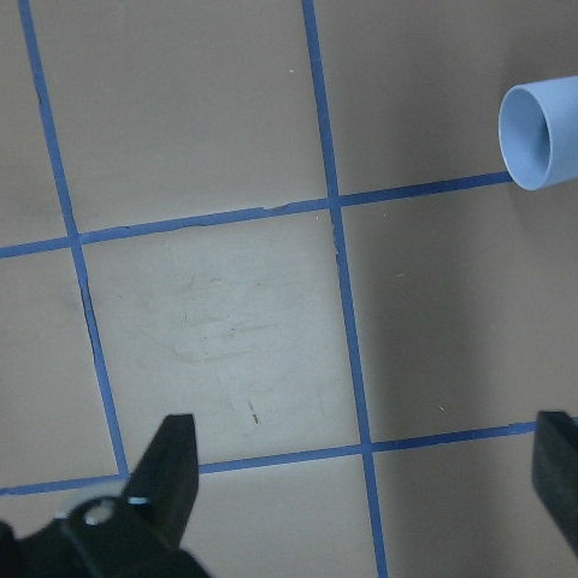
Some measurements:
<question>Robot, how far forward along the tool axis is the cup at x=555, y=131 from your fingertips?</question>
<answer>268 mm</answer>
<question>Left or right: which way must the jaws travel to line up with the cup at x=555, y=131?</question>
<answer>Right</answer>
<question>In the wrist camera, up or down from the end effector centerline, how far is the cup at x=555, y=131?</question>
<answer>96 mm up</answer>
